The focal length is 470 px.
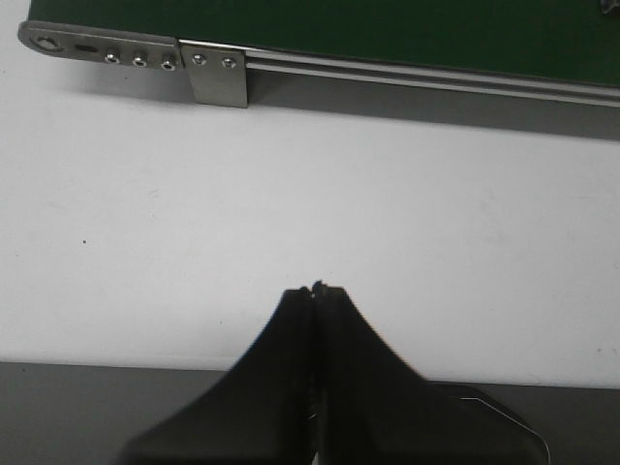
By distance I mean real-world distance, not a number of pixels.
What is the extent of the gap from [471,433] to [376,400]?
0.046 feet

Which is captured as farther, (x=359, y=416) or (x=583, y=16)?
(x=583, y=16)

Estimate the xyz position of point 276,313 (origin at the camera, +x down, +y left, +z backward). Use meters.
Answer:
(0.023, 0.008, -0.107)

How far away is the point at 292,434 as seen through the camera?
0.226ft

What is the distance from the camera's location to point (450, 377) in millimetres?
294

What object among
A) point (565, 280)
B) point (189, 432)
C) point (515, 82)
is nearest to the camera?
point (189, 432)

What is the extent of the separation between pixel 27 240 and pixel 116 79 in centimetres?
11.5

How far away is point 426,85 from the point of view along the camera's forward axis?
276 millimetres

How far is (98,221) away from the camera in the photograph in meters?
0.29

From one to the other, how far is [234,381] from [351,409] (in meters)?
0.02

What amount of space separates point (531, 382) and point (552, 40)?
206 millimetres

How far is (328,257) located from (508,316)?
0.396 feet

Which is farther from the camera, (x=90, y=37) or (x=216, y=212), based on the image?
(x=216, y=212)

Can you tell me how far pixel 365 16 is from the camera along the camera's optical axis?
0.26 meters

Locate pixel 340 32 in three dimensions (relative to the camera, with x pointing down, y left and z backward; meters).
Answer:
(-0.097, -0.016, -0.259)

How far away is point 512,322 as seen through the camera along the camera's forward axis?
305mm

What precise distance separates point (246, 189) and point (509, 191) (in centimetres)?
17.7

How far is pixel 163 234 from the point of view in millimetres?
295

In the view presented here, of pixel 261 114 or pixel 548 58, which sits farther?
pixel 261 114

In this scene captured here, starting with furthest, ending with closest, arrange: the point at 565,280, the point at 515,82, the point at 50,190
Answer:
the point at 565,280
the point at 50,190
the point at 515,82

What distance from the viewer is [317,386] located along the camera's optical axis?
11.1 cm

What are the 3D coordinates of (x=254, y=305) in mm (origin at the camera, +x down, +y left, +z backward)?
(58, 35, -291)

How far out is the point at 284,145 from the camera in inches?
12.40
